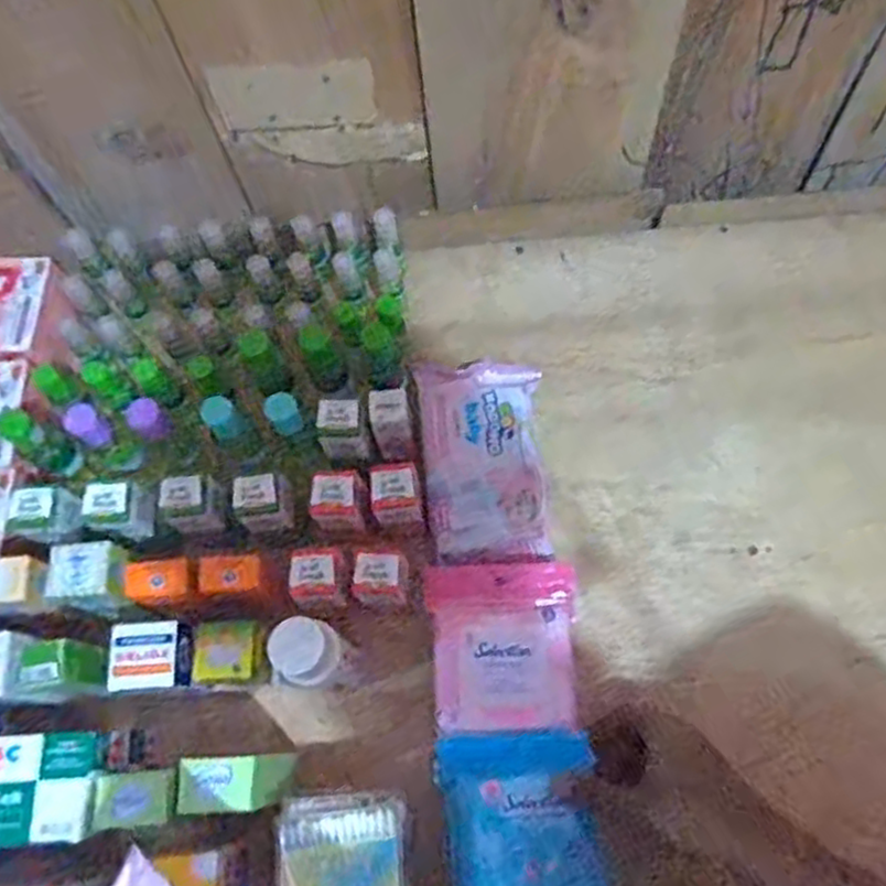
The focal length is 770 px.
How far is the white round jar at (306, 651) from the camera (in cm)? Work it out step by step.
Edges: (266, 651), (346, 651)
Real span ≈ 4.9 cm
Span in pixels = 346 − 266 = 80 px
Depth = focal length × real span / span in pixels = 770 × 4.9 / 80 = 47.2 cm
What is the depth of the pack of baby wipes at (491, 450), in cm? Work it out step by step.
Edges: (477, 362), (488, 560)
Real span ≈ 15.7 cm
Span in pixels = √((488 − 477)² + (560 − 362)²) = 198 px
Depth = focal length × real span / span in pixels = 770 × 15.7 / 198 = 61.1 cm
